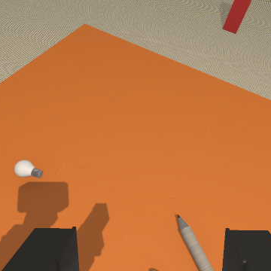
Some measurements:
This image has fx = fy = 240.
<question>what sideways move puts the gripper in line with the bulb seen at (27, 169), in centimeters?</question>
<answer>17.5 cm left.</answer>
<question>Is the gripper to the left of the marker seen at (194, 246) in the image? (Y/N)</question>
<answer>Y.</answer>
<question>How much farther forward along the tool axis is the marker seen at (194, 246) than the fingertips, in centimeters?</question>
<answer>Approx. 20.0 cm.</answer>
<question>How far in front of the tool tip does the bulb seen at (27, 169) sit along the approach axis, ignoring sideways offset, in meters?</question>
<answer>Approx. 0.242 m.</answer>
